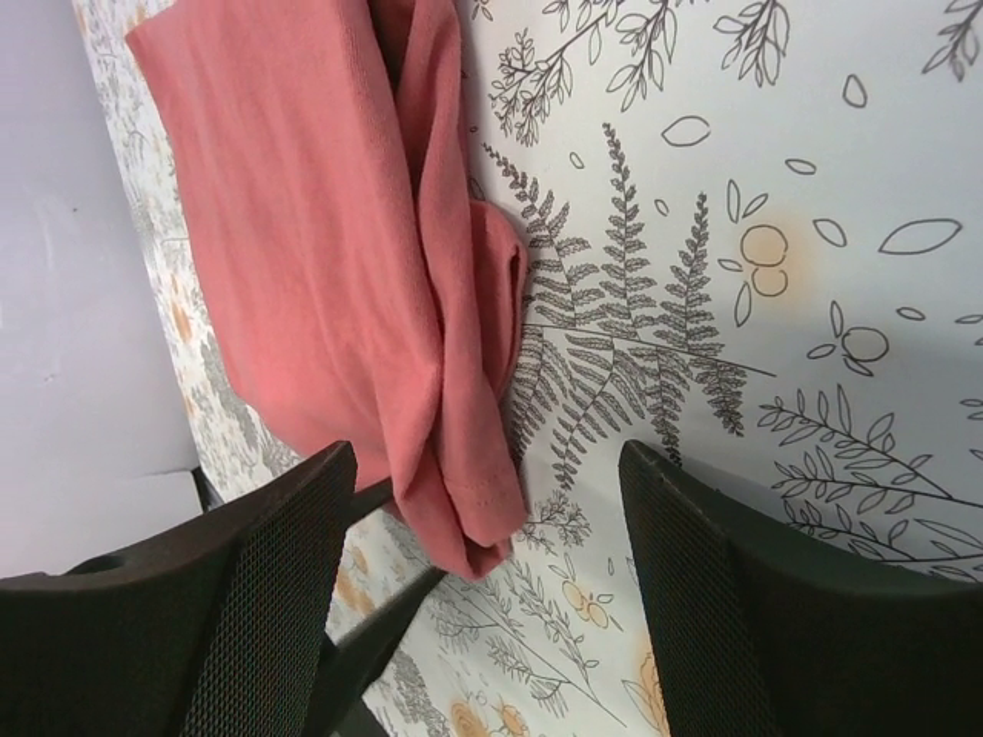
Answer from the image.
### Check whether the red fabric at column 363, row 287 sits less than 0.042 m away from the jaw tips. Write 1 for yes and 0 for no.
0

